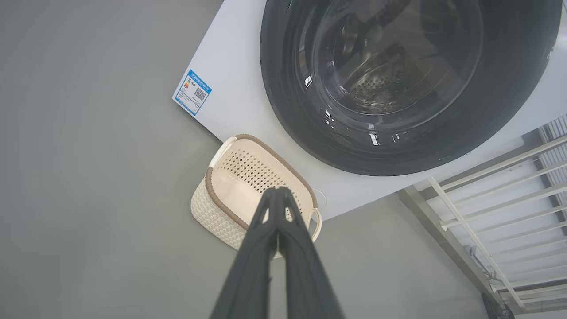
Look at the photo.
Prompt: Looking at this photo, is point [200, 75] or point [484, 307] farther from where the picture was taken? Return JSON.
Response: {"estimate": "point [484, 307]"}

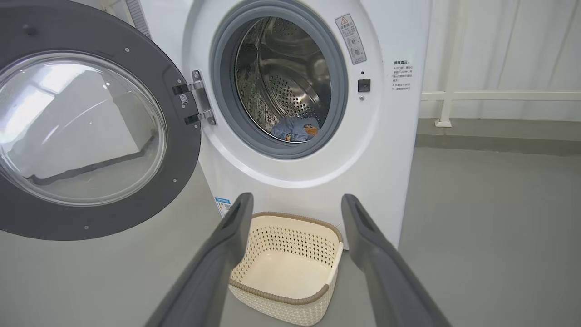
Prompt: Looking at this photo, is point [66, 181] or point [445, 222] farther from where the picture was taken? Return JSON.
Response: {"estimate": "point [445, 222]"}

